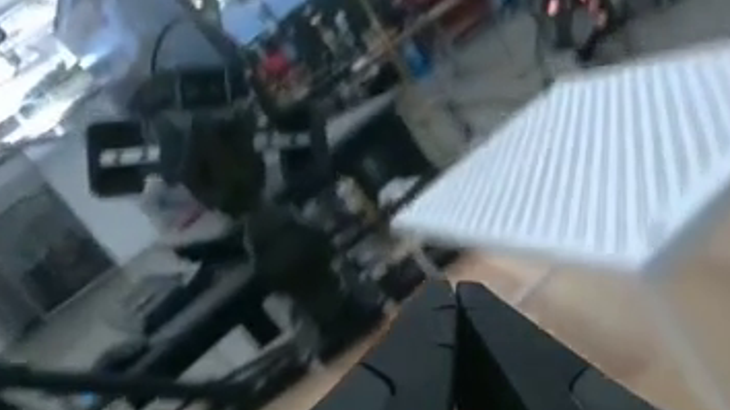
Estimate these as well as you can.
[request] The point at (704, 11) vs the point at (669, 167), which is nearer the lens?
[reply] the point at (669, 167)
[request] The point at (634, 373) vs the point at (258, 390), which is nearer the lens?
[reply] the point at (634, 373)
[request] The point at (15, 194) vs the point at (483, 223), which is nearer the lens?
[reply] the point at (483, 223)
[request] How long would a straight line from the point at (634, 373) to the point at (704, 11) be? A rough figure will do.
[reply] 4270 mm
